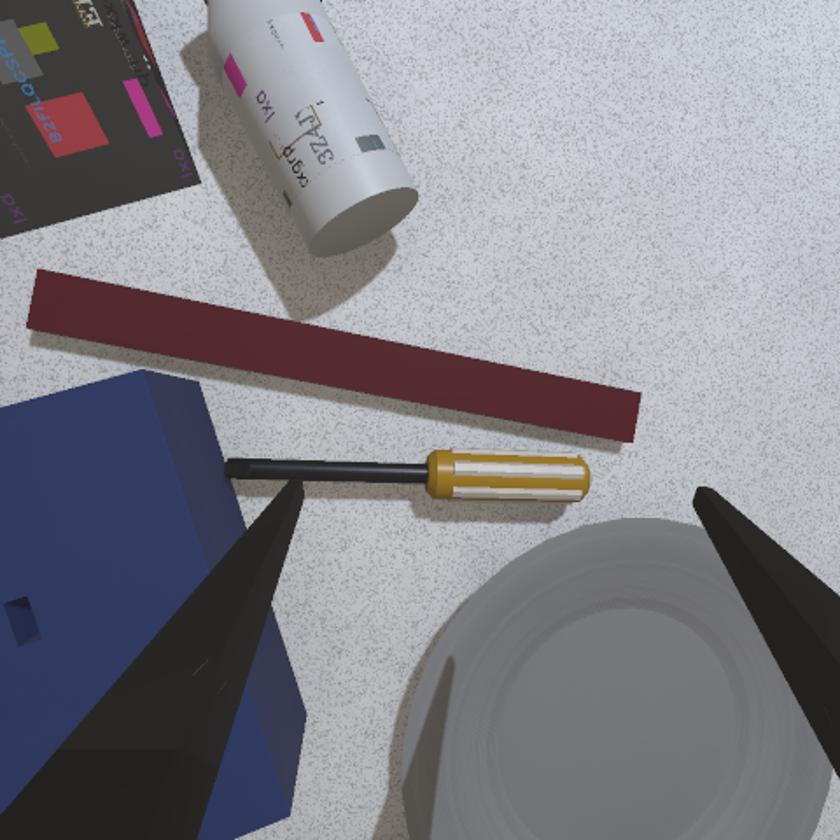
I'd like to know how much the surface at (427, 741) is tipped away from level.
~11°

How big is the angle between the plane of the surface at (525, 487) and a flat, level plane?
~9°

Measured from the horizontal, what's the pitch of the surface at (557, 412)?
~0°

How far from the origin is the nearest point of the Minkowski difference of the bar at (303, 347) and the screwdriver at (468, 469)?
~0.9 cm

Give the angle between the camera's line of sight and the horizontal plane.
~83°

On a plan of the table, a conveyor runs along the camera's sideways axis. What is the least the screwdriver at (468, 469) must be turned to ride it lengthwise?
~3°

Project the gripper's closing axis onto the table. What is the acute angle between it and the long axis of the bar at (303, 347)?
~10°

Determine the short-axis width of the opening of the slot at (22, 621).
~0.7 cm

